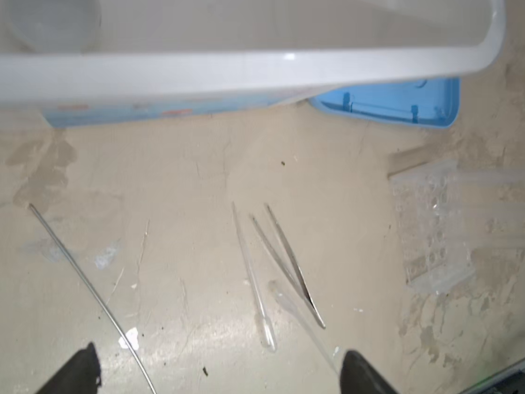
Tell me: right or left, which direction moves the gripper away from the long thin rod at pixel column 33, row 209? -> right
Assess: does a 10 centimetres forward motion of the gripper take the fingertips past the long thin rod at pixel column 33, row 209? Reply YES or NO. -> NO
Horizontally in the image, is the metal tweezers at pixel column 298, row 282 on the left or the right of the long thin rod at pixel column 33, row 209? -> right
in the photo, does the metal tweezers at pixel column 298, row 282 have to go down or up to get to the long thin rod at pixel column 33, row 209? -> up
